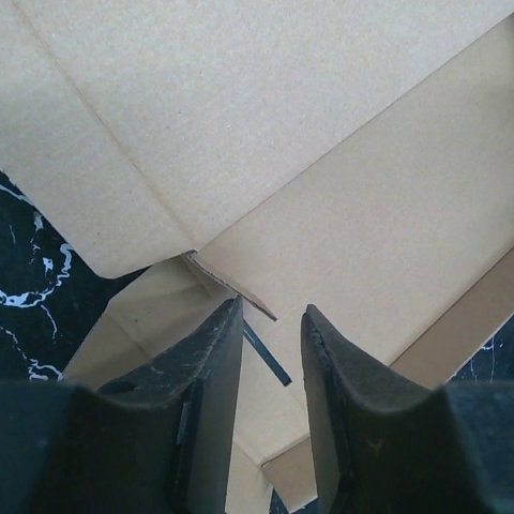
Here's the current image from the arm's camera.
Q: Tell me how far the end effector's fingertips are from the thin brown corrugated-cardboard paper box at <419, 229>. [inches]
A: 4.0
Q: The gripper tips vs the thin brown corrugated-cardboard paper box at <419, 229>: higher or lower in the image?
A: lower
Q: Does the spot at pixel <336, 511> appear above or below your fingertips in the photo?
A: below
